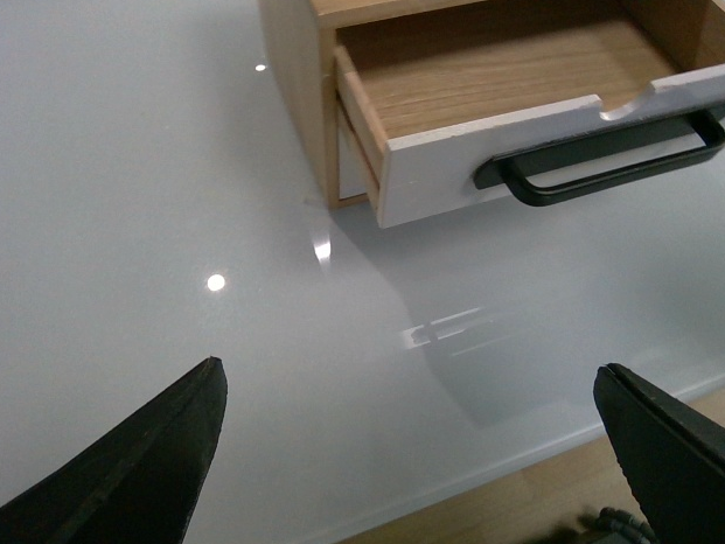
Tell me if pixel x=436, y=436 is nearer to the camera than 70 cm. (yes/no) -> Yes
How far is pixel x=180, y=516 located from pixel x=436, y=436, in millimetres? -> 321 mm
